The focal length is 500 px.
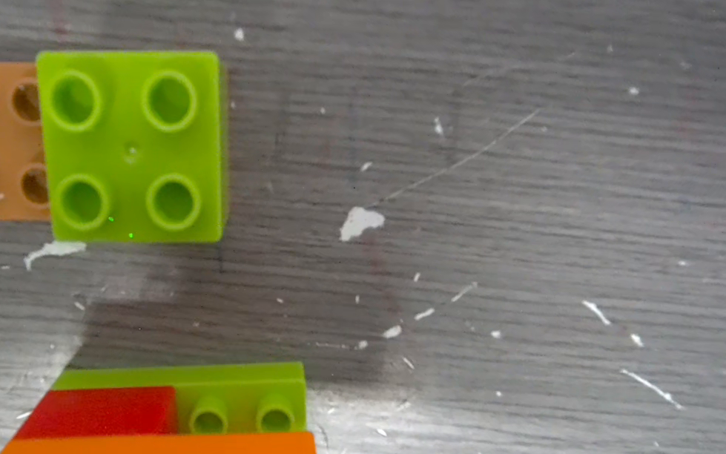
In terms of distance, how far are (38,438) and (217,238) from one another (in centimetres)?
5.3

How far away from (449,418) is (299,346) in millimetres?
43

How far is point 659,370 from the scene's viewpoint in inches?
5.52

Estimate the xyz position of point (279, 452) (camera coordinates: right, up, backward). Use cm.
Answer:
(-1.6, -4.0, -9.2)

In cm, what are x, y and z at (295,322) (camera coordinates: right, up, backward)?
(-1.8, -2.2, -12.2)

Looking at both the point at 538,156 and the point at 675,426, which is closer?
the point at 538,156

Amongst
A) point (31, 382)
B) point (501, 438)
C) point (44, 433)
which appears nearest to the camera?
point (44, 433)

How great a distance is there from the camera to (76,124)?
0.07 meters

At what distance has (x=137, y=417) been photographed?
0.325ft

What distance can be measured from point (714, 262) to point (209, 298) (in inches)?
4.81

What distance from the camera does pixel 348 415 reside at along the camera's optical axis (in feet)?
0.43

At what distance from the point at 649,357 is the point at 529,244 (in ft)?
0.14

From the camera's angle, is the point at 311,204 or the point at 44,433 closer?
the point at 44,433

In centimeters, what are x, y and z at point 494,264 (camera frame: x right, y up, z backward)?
(3.0, -0.9, -12.7)

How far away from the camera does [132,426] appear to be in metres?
0.10

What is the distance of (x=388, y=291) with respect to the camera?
4.91 inches

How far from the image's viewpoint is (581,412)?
14.0 centimetres

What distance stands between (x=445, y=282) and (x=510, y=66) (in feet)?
0.16

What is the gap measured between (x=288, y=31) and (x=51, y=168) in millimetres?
56

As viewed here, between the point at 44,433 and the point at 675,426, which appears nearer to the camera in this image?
the point at 44,433

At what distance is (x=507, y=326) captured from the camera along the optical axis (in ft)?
0.43

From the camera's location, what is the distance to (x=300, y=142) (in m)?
0.11

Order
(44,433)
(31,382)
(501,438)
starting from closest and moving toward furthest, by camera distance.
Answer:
(44,433) → (31,382) → (501,438)
